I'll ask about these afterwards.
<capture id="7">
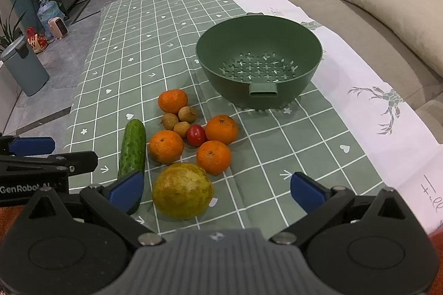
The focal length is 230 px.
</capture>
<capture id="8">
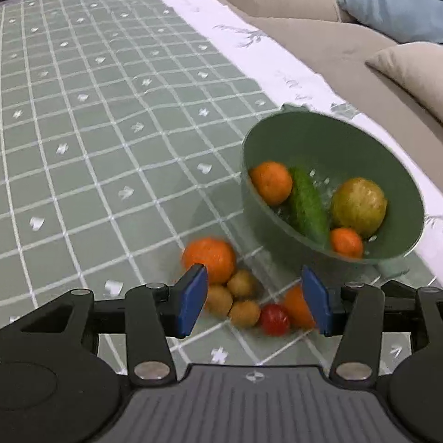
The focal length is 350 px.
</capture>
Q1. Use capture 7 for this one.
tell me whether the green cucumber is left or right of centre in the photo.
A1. Left

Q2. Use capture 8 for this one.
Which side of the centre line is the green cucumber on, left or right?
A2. Right

